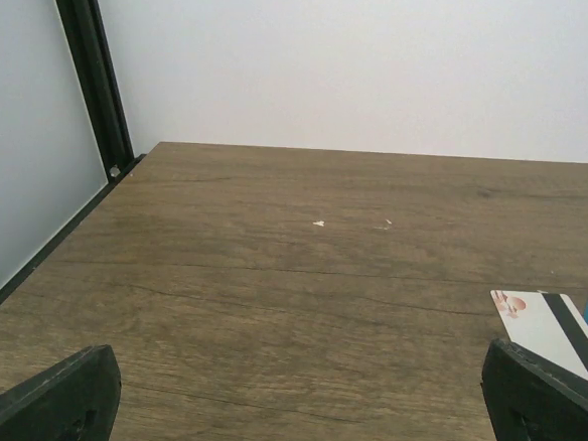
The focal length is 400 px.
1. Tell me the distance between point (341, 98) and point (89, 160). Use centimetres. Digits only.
30.7
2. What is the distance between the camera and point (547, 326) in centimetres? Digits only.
25.3
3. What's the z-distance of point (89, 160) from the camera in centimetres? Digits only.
46.9
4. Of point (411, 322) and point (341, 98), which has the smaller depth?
point (411, 322)
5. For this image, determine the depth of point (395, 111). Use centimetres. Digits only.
45.4
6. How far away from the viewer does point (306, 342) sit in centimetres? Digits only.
24.3
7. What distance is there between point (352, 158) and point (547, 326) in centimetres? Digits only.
27.6
